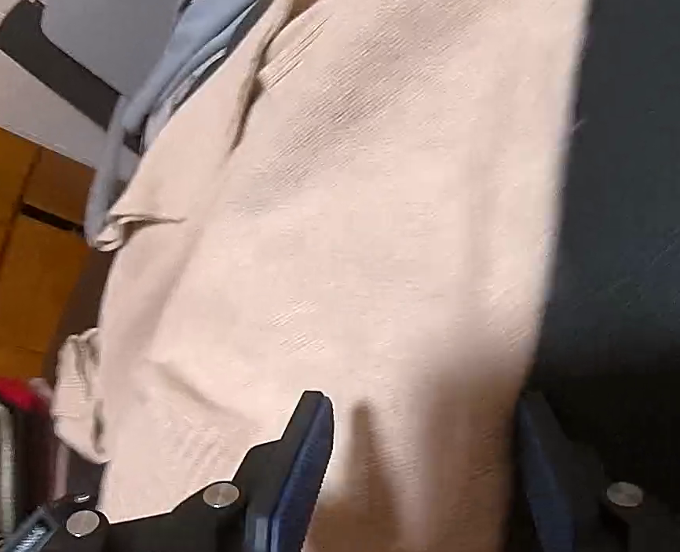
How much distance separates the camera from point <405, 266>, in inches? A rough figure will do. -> 6 inches
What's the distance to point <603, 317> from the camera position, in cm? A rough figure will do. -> 11 centimetres
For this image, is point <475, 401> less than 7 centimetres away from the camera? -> No
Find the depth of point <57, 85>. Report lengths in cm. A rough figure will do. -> 115 centimetres
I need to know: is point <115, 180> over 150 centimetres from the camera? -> No
